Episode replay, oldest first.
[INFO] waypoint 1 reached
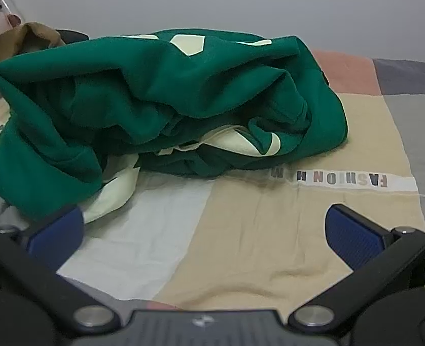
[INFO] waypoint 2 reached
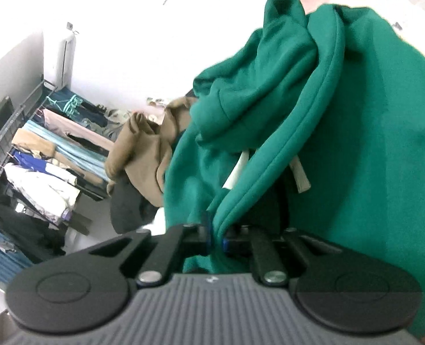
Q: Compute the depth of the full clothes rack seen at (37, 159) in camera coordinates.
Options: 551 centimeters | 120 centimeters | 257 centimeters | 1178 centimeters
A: 120 centimeters
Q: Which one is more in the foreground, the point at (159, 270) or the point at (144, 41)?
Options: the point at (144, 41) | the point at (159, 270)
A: the point at (159, 270)
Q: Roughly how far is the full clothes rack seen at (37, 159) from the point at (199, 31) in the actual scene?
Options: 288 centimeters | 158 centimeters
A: 158 centimeters
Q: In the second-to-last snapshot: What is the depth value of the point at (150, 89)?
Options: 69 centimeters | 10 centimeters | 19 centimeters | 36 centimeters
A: 36 centimeters
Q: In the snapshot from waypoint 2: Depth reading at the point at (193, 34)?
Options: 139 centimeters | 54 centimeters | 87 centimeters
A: 139 centimeters
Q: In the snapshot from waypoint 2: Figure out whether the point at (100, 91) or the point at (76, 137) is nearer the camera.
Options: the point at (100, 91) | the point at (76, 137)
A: the point at (76, 137)
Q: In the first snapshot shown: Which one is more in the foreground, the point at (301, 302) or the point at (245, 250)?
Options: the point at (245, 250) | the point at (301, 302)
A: the point at (301, 302)
